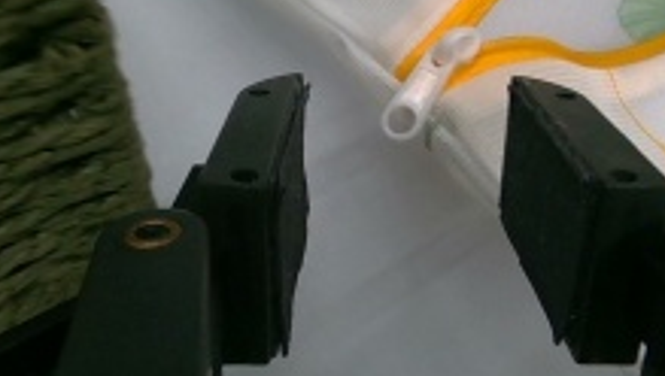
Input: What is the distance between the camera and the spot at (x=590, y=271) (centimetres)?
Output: 7.7 cm
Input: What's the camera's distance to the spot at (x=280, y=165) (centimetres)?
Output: 8.3 cm
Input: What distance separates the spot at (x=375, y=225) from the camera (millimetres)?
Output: 158 mm
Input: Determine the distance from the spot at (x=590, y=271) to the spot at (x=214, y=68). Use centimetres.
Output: 12.3 cm
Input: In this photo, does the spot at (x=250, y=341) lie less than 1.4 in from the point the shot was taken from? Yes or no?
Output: No
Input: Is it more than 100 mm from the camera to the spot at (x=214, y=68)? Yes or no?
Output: Yes
